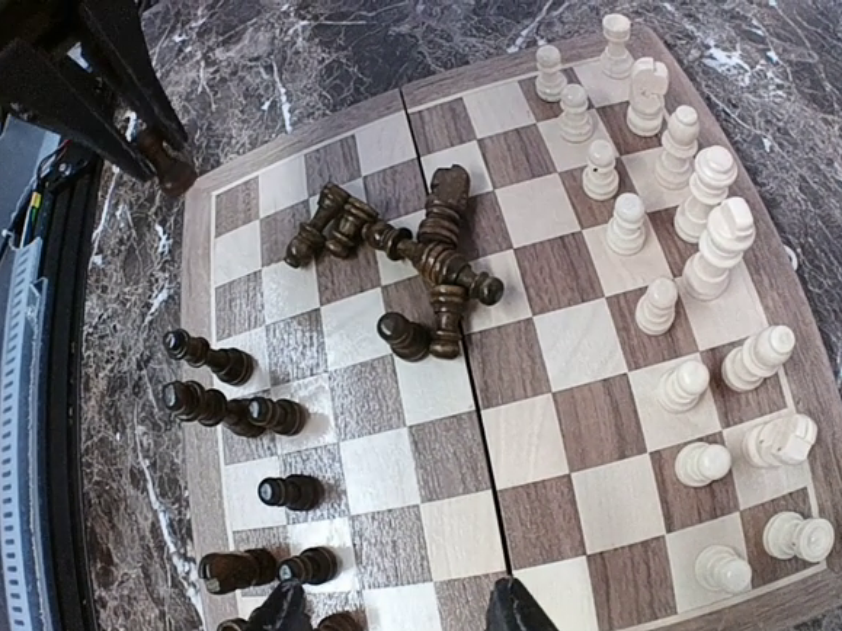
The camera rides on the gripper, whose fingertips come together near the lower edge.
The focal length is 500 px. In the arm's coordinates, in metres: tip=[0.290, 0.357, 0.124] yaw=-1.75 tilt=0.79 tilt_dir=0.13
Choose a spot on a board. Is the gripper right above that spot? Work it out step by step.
Board: pixel (518, 457)
Where the gripper would land: (468, 556)
Error right in the picture ≈ 0.020 m
Error up in the picture ≈ 0.036 m
Picture right, in the arm's axes = (cos(yaw), sin(yaw)) = (cos(-1.75), sin(-1.75)) = (-0.178, -0.984)
Picture up, in the arm's axes = (-sin(yaw), cos(yaw)) = (0.984, -0.178)
Move = error right × picture right + error up × picture up = 0.020 × (-0.178, -0.984) + 0.036 × (0.984, -0.178) = (0.032, -0.026) m
Goal = tip + move = (0.290, 0.357) + (0.032, -0.026) = (0.322, 0.331) m
Distance to move = √(0.032² + (-0.026)²) = 0.041 m
Lined up (within 0.02 m)? 0.041 ≥ 0.02, so no
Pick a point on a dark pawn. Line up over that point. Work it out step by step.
Dark pawn: pixel (407, 338)
Where the gripper would land: (468, 556)
Error right in the picture ≈ -0.018 m
Error up in the picture ≈ 0.080 m
Picture right, in the arm's axes = (cos(yaw), sin(yaw)) = (cos(-1.75), sin(-1.75)) = (-0.178, -0.984)
Picture up, in the arm's axes = (-sin(yaw), cos(yaw)) = (0.984, -0.178)
Move = error right × picture right + error up × picture up = -0.018 × (-0.178, -0.984) + 0.080 × (0.984, -0.178) = (0.082, 0.003) m
Goal = tip + move = (0.290, 0.357) + (0.082, 0.003) = (0.372, 0.360) m
Distance to move = √(0.082² + 0.003²) = 0.082 m
Lined up before moving (within 0.02 m)? 0.082 ≥ 0.02, so no
